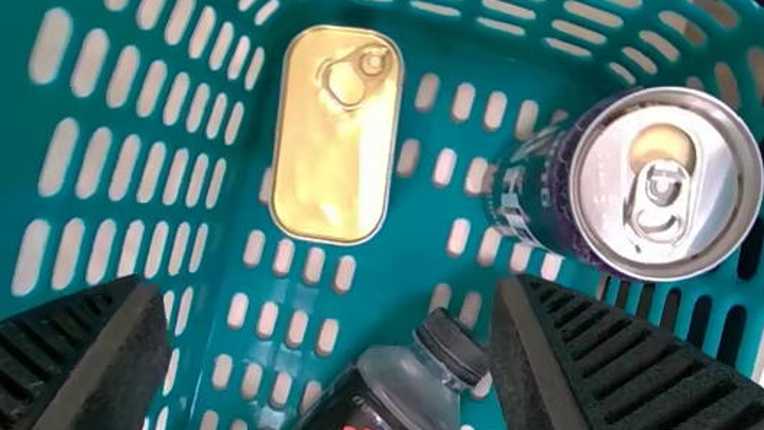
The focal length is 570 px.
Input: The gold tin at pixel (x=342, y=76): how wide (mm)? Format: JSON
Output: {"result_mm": 54}
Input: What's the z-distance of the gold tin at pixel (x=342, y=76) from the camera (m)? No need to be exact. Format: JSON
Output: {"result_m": 0.26}
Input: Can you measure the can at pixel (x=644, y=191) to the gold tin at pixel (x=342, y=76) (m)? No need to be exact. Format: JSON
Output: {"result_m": 0.15}
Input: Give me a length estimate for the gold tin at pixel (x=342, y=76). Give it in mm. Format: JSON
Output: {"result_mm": 100}
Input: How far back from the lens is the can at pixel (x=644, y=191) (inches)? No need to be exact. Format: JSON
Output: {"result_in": 6}
